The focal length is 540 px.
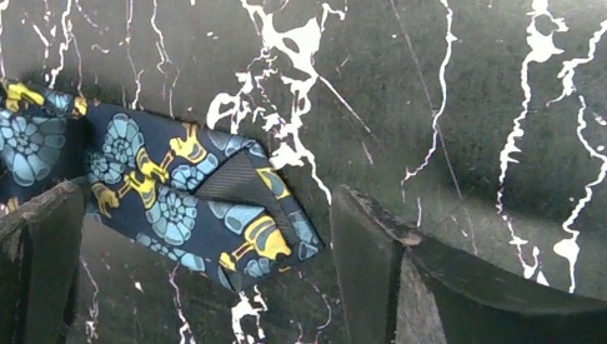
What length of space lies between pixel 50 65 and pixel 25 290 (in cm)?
23.9

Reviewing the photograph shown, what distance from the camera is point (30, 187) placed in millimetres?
268

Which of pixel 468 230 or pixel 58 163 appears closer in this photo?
pixel 468 230

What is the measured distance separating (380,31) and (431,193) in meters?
0.065

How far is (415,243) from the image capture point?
0.337 ft

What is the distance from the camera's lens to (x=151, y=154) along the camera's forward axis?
27.0 centimetres

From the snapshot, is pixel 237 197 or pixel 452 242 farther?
pixel 237 197

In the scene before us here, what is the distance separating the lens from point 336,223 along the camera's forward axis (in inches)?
5.87

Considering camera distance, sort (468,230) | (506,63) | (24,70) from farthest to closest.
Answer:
(24,70) → (468,230) → (506,63)

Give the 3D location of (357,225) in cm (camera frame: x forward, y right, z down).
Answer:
(12.5, 1.2, 1.2)

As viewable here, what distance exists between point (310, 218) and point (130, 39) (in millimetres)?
130

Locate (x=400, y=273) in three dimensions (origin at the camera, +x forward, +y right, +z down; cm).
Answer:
(9.7, 1.6, 1.7)

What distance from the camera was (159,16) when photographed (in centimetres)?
25.7

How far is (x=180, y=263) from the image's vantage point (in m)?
0.281

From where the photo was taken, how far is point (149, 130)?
10.63 inches

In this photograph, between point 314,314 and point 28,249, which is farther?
point 314,314

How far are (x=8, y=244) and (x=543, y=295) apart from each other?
88 mm

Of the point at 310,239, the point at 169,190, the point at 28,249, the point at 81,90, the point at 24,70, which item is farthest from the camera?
the point at 24,70

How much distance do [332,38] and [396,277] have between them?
14.0cm

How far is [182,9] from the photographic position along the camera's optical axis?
0.817 ft

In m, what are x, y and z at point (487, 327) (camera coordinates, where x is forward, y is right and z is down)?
(0.067, 0.021, 0.018)

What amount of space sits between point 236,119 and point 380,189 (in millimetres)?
73

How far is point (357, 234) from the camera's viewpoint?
0.412 ft
